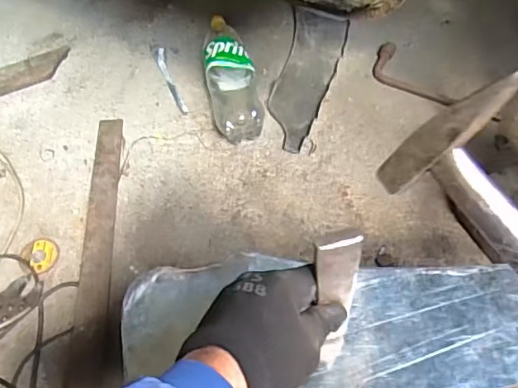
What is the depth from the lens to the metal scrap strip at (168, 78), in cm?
110.3
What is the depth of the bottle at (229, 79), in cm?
104.7
